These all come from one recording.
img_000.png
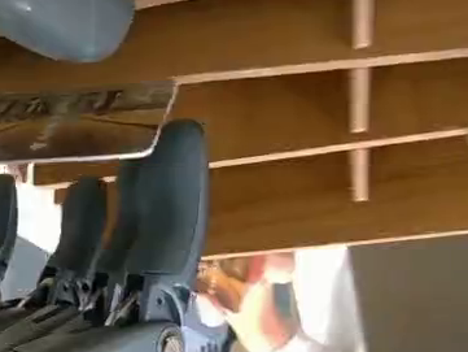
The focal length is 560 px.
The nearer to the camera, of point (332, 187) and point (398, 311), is point (332, 187).
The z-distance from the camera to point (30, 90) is 152 millimetres.
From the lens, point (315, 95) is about 178 millimetres away.
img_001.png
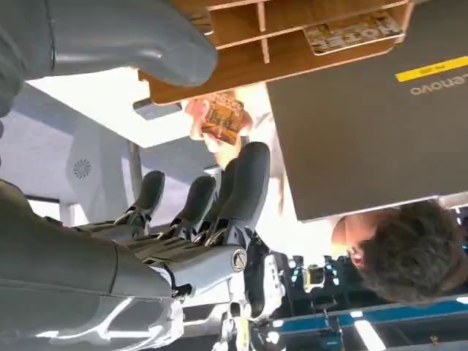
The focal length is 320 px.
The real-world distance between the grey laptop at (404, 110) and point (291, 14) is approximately 196 millimetres.
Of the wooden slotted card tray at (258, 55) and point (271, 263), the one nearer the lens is the wooden slotted card tray at (258, 55).
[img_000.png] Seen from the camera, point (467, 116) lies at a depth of 168 millimetres.
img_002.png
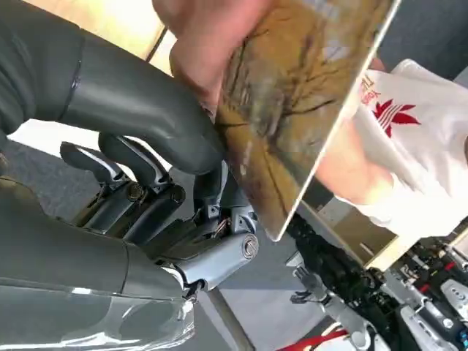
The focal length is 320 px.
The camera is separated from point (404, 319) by 1592 millimetres.
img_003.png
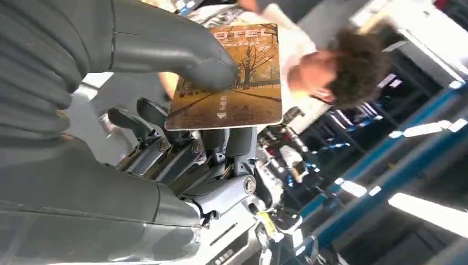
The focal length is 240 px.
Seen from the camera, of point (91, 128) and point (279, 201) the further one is point (279, 201).
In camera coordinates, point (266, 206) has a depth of 1957 millimetres.
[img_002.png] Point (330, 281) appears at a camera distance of 1804 millimetres.
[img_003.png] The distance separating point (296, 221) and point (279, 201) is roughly 218 millimetres.
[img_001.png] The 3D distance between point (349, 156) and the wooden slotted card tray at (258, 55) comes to 156 millimetres.
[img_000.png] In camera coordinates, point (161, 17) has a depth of 161 millimetres.
